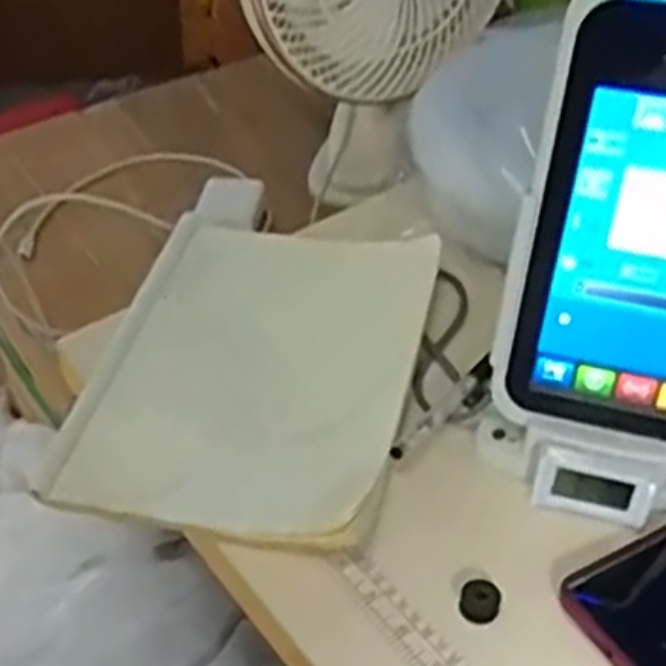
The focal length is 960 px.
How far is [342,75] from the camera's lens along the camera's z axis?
2.497ft

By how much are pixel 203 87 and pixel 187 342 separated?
467 millimetres

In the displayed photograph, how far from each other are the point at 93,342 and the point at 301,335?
0.135 meters

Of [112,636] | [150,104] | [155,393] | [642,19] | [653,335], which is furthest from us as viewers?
[150,104]

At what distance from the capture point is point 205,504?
0.518 metres

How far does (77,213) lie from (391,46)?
0.990ft

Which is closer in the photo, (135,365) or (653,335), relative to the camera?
(653,335)

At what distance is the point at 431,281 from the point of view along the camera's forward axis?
635mm

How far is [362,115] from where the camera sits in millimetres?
857

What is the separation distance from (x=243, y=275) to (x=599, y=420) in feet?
0.868

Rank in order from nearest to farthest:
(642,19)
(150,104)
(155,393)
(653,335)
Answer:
1. (642,19)
2. (653,335)
3. (155,393)
4. (150,104)

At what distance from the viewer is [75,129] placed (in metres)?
0.983

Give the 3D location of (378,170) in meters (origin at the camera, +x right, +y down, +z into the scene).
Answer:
(0.038, -0.137, 0.855)

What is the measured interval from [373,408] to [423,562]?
0.362ft

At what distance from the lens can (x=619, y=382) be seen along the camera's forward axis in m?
0.515

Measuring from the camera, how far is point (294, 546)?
498mm

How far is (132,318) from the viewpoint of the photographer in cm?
63.6

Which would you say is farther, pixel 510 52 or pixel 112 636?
pixel 112 636

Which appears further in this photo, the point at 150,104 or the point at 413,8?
the point at 150,104

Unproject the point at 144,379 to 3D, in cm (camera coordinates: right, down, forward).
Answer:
(-11.8, 2.9, 60.0)

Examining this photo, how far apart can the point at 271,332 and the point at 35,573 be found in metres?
0.277

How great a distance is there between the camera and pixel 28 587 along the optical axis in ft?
2.344

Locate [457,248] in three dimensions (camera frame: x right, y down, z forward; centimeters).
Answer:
(8.5, -5.7, 67.5)
